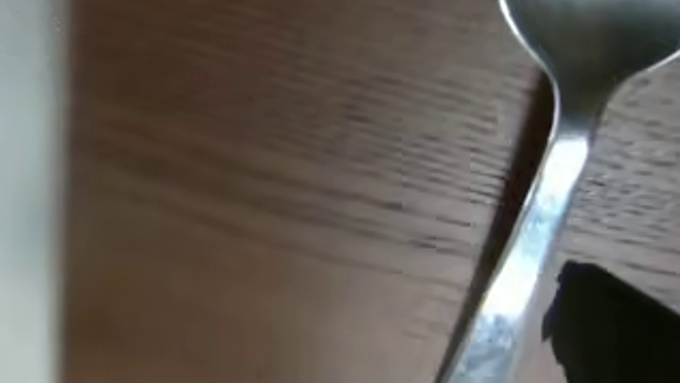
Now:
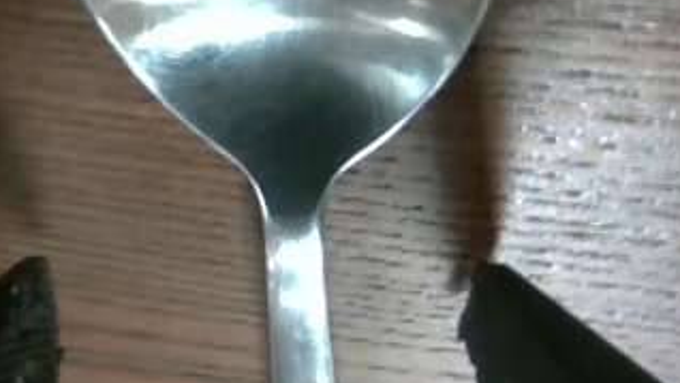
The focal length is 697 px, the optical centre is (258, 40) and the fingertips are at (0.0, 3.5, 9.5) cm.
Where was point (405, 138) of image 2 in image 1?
[679, 60]
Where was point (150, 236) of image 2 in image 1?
[436, 125]
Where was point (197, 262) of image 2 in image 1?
[463, 149]
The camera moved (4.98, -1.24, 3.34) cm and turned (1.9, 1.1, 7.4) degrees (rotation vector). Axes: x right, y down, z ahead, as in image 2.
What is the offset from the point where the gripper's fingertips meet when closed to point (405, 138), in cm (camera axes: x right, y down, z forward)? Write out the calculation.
Match in image 1: (679, 60)
Lens distortion: small
Without the rotation = (679, 60) rotated by (-1.9, -1.1, -7.4) degrees = (662, 30)
Disparity in x = 662 - 405 = 257 px
Pixels from centre = 662 - 258 = 404 px
Depth = (focal length * move right - pixels from centre * move ahead) / disparity = (697 * 4.98 - 404 * 3.34) / 257 = (3471.06 - 1349.36) / 257 = 2121.7 / 257 = 8.3 cm
Right of the camera = (x - centre x) * depth / focal length = (405 - 258) * 8.3 / 697 = 1.8 cm
Down from the camera = (y - centre y) * depth / focal length = (138 - 40) * 8.3 / 697 = 1.2 cm
Offset = (right, down, depth) - fingertips = (1.8, 1.2, 8.3) - (0.0, 3.5, 9.5) = (1.8, -2.3, -1.2) cm
Between the fingers? no
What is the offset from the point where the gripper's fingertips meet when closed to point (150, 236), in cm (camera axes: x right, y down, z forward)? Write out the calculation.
Match in image 1: (436, 125)
Lens distortion: small
Without the rotation = (436, 125) rotated by (-1.9, -1.1, -7.4) degrees = (433, 125)
Disparity in x = 433 - 150 = 283 px
Pixels from centre = 433 - 258 = 175 px
Depth = (focal length * move right - pixels from centre * move ahead) / disparity = (697 * 4.98 - 175 * 3.34) / 283 = (3471.06 - 584.5) / 283 = 2886.56 / 283 = 10.2 cm
Right of the camera = (x - centre x) * depth / focal length = (150 - 258) * 10.2 / 697 = -1.6 cm
Down from the camera = (y - centre y) * depth / focal length = (236 - 40) * 10.2 / 697 = 2.9 cm
Offset = (right, down, depth) - fingertips = (-1.6, 2.9, 10.2) - (0.0, 3.5, 9.5) = (-1.6, -0.6, 0.7) cm
Between the fingers? maybe
